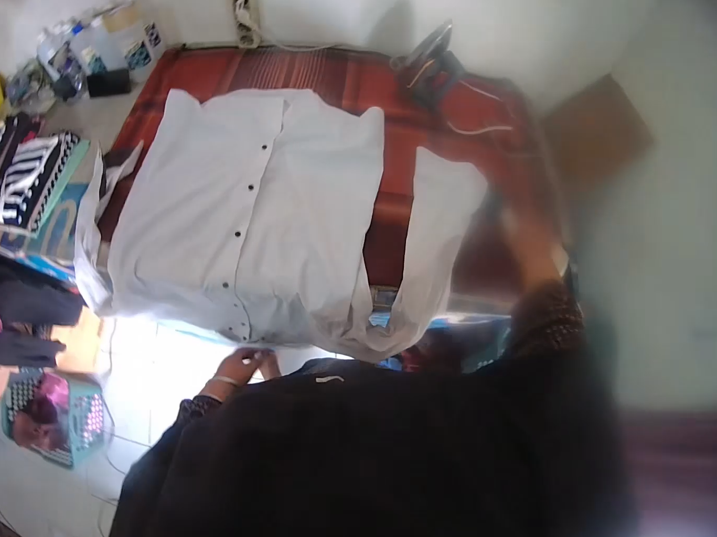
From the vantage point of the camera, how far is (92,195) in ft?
1.508

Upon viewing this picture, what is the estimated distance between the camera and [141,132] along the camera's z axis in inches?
21.21

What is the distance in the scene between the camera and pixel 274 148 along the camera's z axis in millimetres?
549

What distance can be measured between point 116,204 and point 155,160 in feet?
0.397

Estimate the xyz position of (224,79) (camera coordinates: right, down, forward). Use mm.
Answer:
(-306, -453, 622)

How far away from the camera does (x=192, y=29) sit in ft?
2.051

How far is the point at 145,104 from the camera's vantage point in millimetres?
568

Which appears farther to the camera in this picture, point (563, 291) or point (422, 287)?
point (422, 287)

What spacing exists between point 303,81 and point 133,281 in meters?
0.568

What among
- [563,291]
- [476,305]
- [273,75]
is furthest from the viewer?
[273,75]

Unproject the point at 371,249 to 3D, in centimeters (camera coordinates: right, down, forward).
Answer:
(2.2, -3.1, 53.5)

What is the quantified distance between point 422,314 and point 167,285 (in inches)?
17.63

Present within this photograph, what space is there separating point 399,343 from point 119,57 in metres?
0.916

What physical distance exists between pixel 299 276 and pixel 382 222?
168 millimetres

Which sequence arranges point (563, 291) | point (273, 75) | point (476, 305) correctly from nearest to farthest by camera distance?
point (563, 291) < point (476, 305) < point (273, 75)

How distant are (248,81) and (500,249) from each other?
669 mm

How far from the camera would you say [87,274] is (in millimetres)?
451

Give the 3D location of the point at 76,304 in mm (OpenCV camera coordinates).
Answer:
(-1098, 144, 901)

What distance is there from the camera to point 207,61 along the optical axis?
62.9cm

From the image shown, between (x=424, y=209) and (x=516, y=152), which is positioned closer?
(x=424, y=209)

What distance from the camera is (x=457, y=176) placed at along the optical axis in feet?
1.881

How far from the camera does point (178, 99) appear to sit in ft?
1.710

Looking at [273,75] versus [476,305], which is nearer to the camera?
[476,305]
